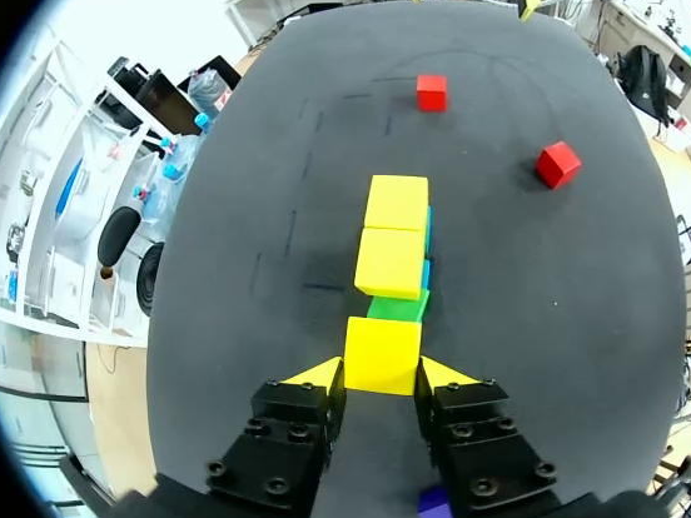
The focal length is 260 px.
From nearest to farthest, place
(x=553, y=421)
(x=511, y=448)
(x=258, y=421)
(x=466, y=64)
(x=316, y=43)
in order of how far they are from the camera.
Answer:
(x=511, y=448) < (x=258, y=421) < (x=553, y=421) < (x=466, y=64) < (x=316, y=43)

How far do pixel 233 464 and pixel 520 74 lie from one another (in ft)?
1.447

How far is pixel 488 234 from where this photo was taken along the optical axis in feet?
0.644

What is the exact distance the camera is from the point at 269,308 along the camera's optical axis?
236 millimetres

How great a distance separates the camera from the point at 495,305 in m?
0.180

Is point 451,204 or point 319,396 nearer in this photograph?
point 319,396

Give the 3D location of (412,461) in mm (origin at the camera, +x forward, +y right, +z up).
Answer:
(163, 48, -166)

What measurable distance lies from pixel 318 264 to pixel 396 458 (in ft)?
0.597

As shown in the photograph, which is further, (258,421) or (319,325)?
(319,325)

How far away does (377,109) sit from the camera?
0.878 ft

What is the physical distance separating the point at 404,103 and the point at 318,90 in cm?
12.8

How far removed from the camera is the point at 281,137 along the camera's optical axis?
29.7 centimetres

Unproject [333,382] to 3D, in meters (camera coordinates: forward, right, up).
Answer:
(0.092, -0.005, -0.046)

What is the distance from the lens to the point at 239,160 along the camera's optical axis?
30.8 cm

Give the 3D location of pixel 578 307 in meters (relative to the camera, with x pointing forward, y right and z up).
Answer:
(0.154, 0.194, -0.041)

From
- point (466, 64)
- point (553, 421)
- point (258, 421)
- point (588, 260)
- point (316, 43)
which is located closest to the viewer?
point (258, 421)

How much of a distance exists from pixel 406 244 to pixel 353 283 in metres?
0.104

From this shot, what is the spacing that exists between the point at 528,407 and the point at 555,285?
104 mm

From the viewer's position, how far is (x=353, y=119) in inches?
10.72

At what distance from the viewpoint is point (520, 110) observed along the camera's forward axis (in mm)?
218

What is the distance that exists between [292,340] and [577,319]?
0.250m

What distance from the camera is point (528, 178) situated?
0.197 meters

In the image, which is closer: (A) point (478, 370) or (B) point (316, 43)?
(A) point (478, 370)
